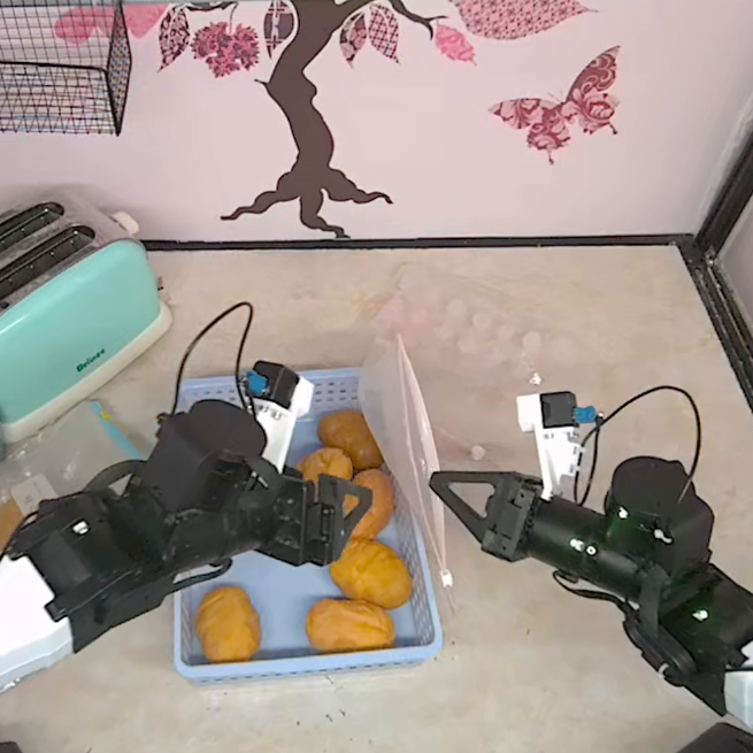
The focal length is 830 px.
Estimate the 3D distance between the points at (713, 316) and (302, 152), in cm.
61.7
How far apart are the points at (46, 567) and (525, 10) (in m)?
0.85
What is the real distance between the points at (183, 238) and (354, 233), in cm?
26.1
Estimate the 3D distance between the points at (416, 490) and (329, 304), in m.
0.45
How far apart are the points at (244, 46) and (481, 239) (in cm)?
47.7
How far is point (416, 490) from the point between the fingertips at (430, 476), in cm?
1.8
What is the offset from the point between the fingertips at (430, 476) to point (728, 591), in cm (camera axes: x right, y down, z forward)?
19.6, 5.9, -14.1
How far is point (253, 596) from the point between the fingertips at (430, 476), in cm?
25.7
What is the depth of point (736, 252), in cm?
124.2
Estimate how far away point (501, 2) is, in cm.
100.6
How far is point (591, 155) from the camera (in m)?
1.18
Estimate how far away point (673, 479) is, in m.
0.62
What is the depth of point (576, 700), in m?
0.84
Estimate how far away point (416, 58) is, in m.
1.06
